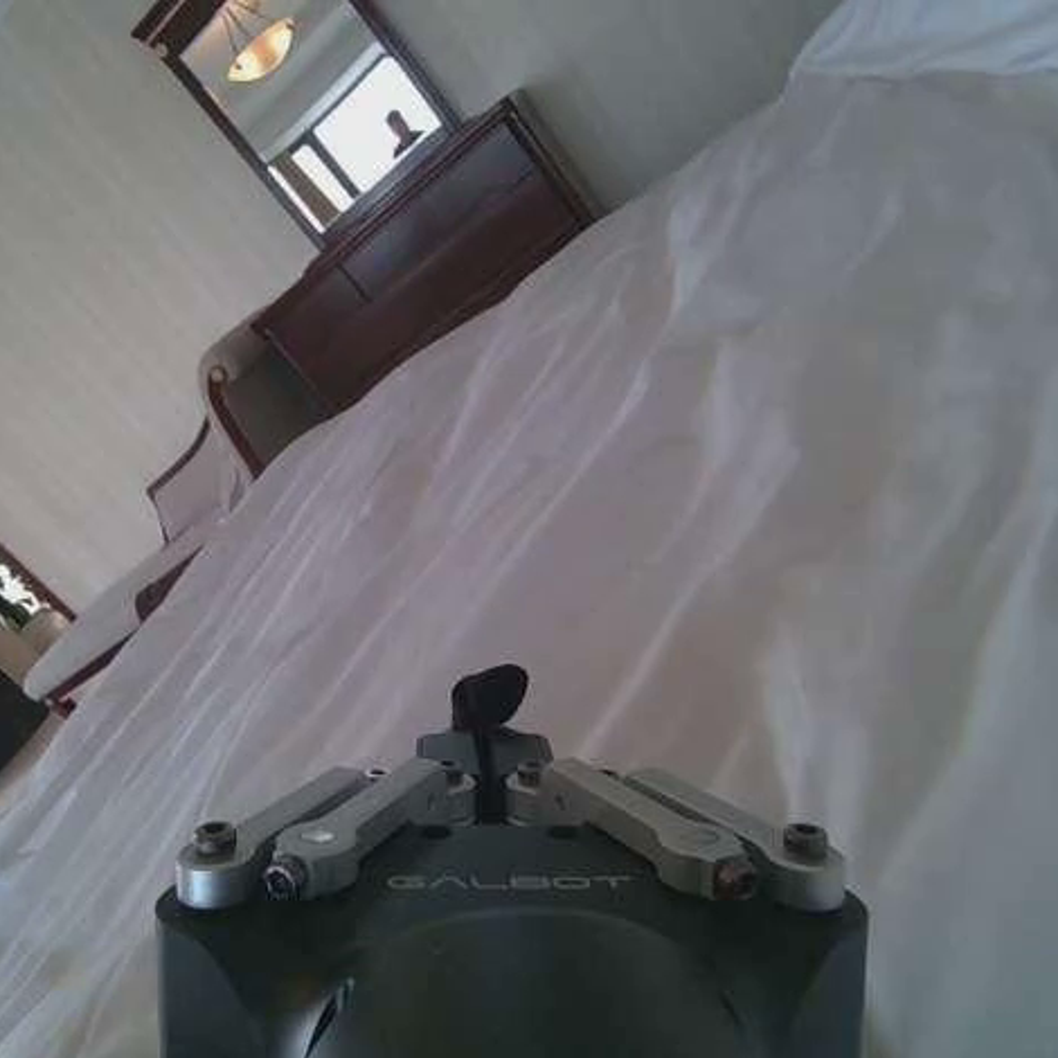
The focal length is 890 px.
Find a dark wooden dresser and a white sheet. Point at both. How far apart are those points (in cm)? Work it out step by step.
Dark wooden dresser: pixel (482, 208), depth ≈ 280.3 cm
White sheet: pixel (793, 473), depth ≈ 42.5 cm
Difference across the image ≈ 105.0 cm
Depth difference = 280.3 − 42.5 = 237.8 cm
Total distance = √(difference across the image² + depth difference²) = √(105.0² + 237.8²) = 259.9 cm
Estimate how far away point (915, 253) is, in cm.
51.5
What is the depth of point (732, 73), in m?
2.906
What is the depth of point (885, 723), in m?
0.277
